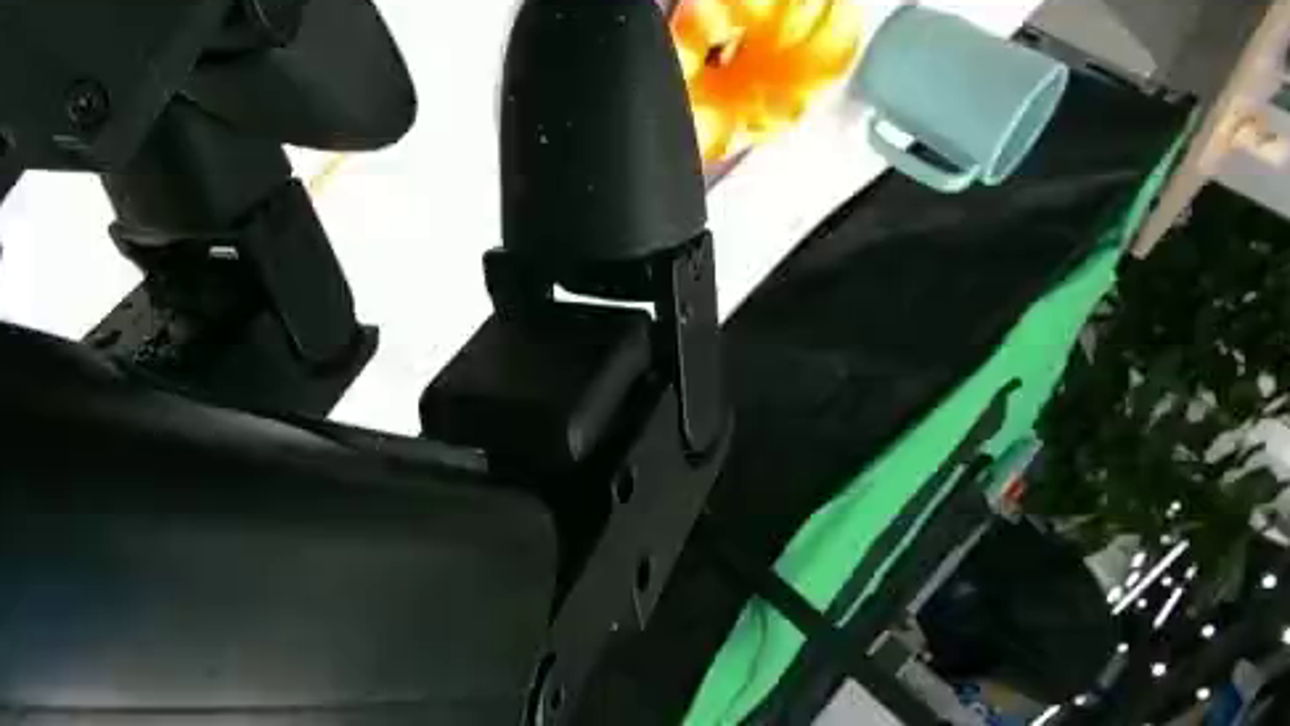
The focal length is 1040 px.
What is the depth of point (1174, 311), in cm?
398.9
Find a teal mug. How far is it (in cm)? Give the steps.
Location: (944, 86)
Endpoints: (915, 177), (983, 31)
Span in the image = √((983 - 915)² + (177 - 31)²) = 161 px
True span ≈ 9.2 cm
Distance = focal length · true span / span in the image = 1040 · 9.2 / 161 = 59.4 cm
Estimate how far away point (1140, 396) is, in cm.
396.5
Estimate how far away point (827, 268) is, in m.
1.015
